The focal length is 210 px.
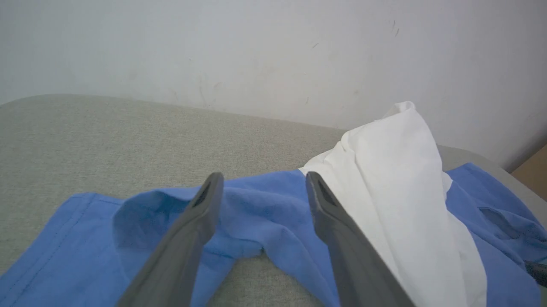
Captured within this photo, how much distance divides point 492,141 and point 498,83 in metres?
0.307

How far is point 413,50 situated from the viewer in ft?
1.661

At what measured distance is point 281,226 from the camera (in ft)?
0.586

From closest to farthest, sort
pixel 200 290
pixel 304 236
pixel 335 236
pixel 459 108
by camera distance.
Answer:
1. pixel 335 236
2. pixel 200 290
3. pixel 304 236
4. pixel 459 108

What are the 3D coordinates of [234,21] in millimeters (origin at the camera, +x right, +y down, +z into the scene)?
(-72, -253, 419)

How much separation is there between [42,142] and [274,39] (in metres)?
0.413

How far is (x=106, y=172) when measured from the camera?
211 millimetres

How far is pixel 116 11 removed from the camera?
1.249 feet

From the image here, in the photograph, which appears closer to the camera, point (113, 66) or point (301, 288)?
point (301, 288)

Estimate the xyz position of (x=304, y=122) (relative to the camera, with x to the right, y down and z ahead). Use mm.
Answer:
(93, -72, 599)

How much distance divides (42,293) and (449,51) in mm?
795

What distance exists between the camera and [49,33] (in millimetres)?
382

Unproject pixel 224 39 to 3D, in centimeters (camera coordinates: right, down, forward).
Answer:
(-9.8, -22.6, 43.7)

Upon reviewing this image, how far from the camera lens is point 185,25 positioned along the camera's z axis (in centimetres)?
41.2

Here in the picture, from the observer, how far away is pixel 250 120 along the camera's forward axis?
375mm

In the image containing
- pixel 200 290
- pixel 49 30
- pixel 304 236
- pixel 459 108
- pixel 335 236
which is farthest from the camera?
pixel 459 108

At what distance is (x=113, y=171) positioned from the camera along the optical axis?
0.214 meters

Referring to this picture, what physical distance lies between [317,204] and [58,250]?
189 mm

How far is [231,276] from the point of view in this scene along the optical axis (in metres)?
0.159

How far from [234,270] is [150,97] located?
0.469 meters

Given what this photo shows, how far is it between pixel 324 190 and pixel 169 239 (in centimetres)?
6.2

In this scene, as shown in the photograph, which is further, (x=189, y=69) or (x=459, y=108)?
(x=459, y=108)

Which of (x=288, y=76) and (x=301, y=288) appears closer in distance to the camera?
(x=301, y=288)
